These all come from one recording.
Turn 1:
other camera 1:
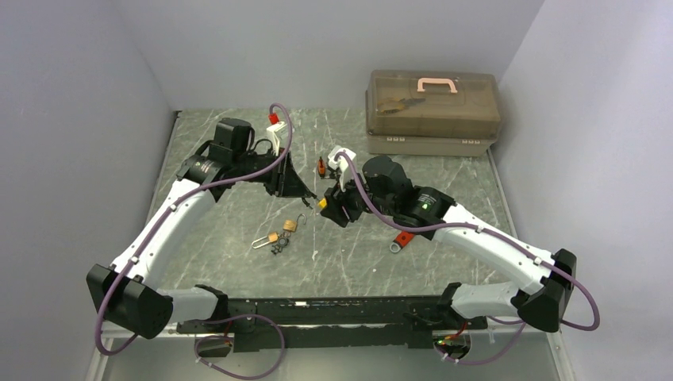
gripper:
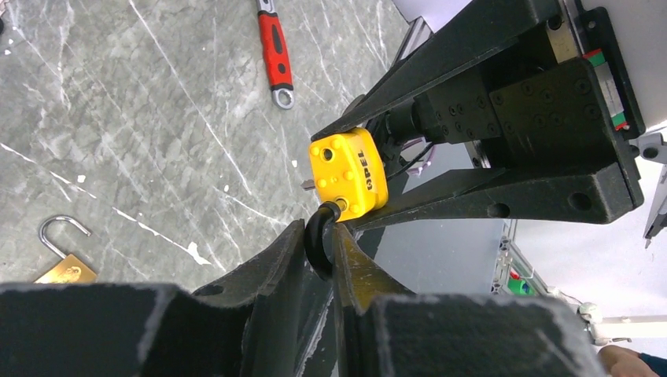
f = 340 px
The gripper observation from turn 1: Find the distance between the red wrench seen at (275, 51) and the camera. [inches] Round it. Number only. 18
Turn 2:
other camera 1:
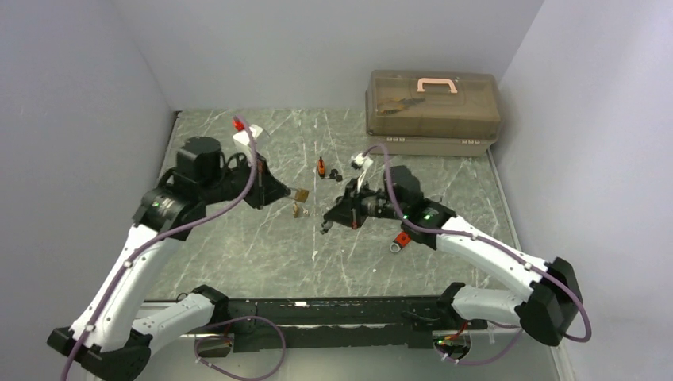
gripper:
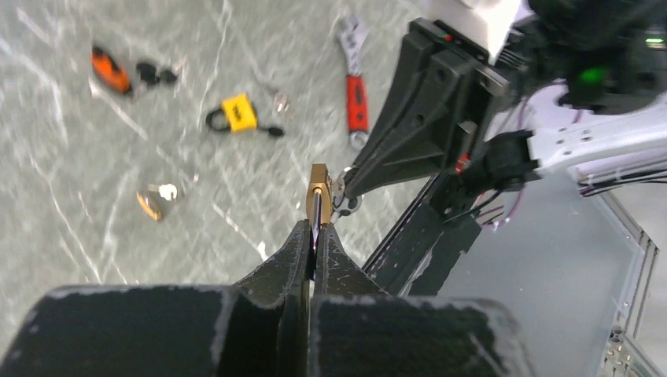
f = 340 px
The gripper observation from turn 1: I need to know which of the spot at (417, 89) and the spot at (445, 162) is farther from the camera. spot at (445, 162)
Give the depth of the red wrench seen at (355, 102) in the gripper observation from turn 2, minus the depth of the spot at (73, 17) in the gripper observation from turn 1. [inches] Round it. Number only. 9
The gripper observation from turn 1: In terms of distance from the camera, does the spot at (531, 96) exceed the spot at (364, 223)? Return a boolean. False
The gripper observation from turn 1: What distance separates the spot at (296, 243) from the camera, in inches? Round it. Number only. 4
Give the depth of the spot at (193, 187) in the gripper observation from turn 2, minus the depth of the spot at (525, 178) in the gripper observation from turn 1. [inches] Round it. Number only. 12
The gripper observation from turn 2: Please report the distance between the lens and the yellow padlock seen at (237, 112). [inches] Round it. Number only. 18
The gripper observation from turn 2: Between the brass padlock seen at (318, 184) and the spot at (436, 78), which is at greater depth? spot at (436, 78)
